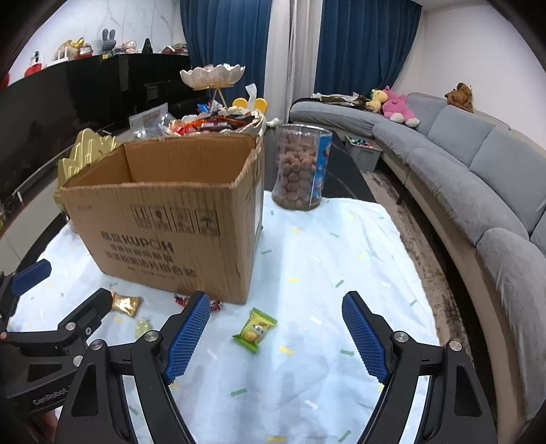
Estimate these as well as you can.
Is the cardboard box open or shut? Open
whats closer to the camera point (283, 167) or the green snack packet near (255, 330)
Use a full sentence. Weighing point (283, 167) against the green snack packet near (255, 330) for camera distance, the nearer is the green snack packet near (255, 330).
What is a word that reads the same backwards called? A word that reads the same backwards is called a palindrome.
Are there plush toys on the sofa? Yes, there are plush toys on the sofa.
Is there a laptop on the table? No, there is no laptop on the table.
